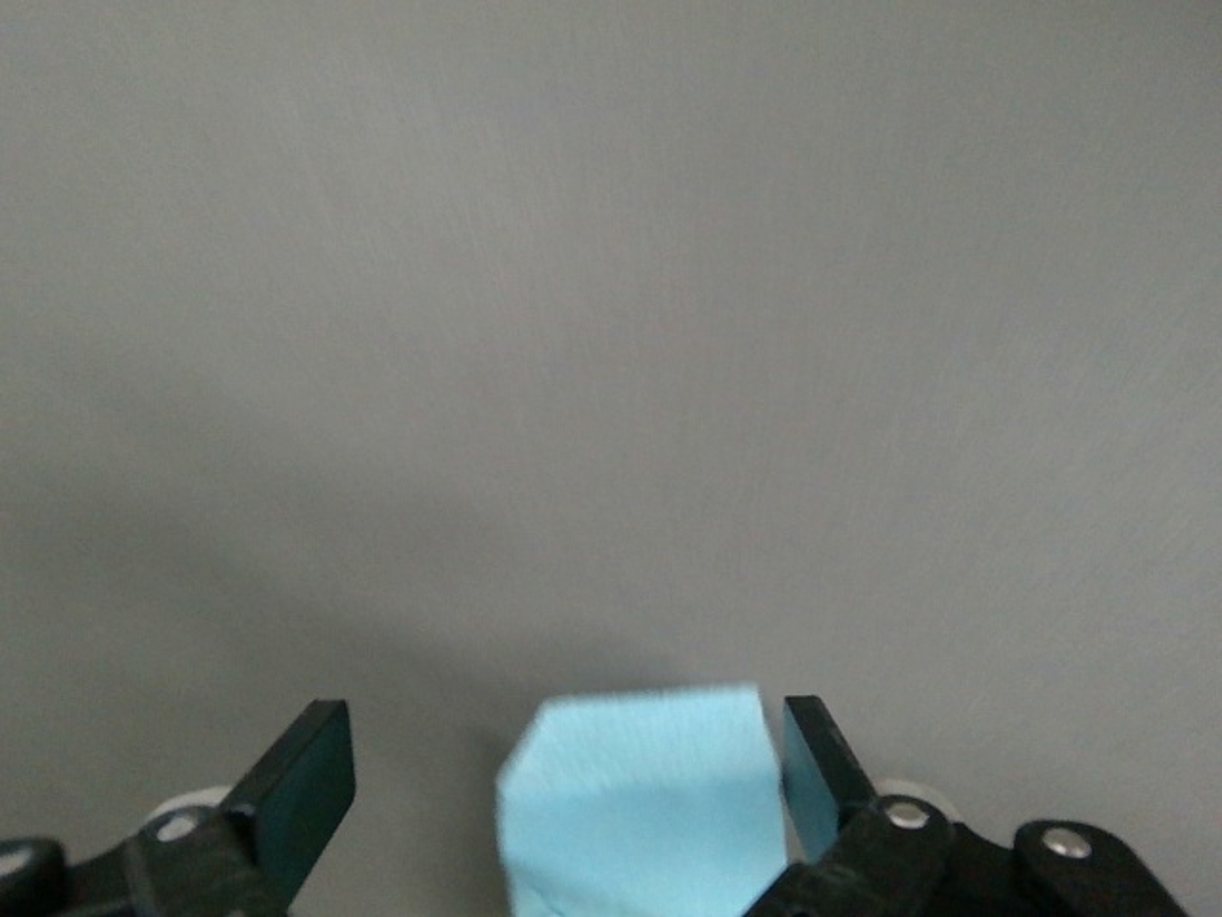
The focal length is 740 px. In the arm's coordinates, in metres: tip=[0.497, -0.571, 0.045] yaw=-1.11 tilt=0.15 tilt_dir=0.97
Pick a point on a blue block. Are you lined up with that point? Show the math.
Blue block: pixel (638, 801)
Where the gripper would land: (587, 706)
Error right in the picture ~ 0.013 m
Error up in the picture ~ -0.020 m
Picture right, in the arm's axes = (cos(yaw), sin(yaw)) = (cos(-1.11), sin(-1.11)) = (0.445, -0.896)
Picture up, in the arm's axes = (-sin(yaw), cos(yaw)) = (0.896, 0.445)
Move = error right * picture right + error up * picture up = 0.013 * (0.445, -0.896) + (-0.020) * (0.896, 0.445) = (-0.012, -0.021) m
Goal = tip + move = (0.497, -0.571) + (-0.012, -0.021) = (0.485, -0.592) m
Distance to move = sqrt((-0.012)**2 + (-0.021)**2) = 0.024 m
Lined up (within 0.02 m)? 0.024 >= 0.02, so no
